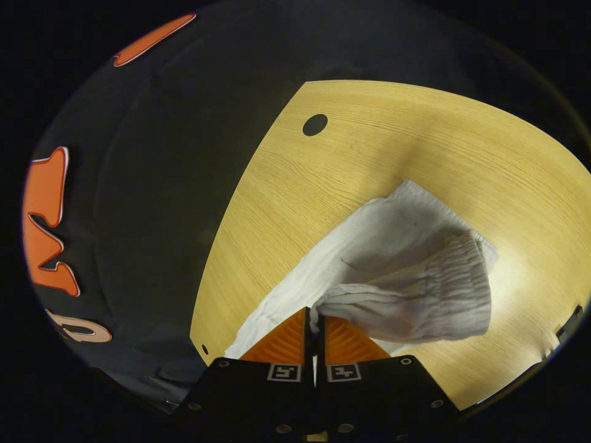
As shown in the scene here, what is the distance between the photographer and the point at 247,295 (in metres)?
0.359

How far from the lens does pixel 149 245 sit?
0.347 metres

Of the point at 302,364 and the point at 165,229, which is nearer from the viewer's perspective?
the point at 302,364

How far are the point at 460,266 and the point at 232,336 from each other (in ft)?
1.569

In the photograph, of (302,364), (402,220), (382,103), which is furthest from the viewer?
(382,103)

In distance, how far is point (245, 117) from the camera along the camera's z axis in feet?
1.141

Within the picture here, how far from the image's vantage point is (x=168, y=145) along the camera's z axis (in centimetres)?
27.3

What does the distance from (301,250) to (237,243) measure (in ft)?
0.582

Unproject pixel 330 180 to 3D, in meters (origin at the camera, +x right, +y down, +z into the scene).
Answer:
(0.051, -0.068, 0.277)

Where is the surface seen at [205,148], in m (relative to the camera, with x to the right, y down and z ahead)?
(-0.176, -0.160, 0.332)

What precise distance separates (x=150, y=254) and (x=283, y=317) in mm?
334

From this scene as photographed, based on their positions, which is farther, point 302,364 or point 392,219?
point 392,219

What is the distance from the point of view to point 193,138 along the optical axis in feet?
0.988

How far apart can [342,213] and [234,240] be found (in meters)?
0.257

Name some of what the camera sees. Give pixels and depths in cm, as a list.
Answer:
- trousers [346, 246]: 23.4 cm
- elastic waist [439, 289]: 12.3 cm
- table [408, 141]: 20.7 cm

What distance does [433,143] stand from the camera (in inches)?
7.27

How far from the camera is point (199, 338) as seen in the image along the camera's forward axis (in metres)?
0.532

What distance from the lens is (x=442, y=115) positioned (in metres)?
0.175
